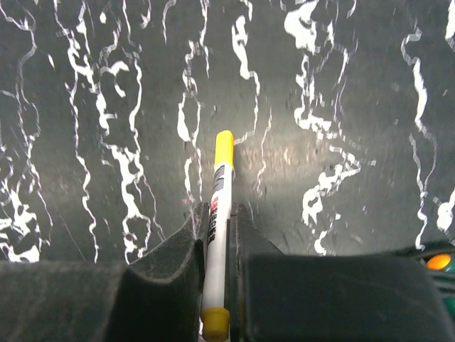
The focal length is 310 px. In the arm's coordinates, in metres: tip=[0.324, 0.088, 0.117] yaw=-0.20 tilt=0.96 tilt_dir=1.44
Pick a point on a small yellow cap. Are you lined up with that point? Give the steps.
Small yellow cap: pixel (215, 315)
Where the gripper would land if lowered vertically: (238, 206)
Error right in the picture ≈ 0.004 m
Error up in the picture ≈ -0.032 m
Picture right, in the arm's axes = (cos(yaw), sin(yaw)) = (cos(-0.20), sin(-0.20)) = (0.980, -0.199)
Picture up, in the arm's axes = (-sin(yaw), cos(yaw)) = (0.199, 0.980)
Move = error right * picture right + error up * picture up = 0.004 * (0.980, -0.199) + (-0.032) * (0.199, 0.980) = (-0.002, -0.032) m
Target = tip + move = (0.324, 0.088) + (-0.002, -0.032) = (0.322, 0.056) m
Length of the move = sqrt((-0.002)^2 + (-0.032)^2) = 0.032 m
Lined up (within 0.02 m)? 0.032 >= 0.02, so no
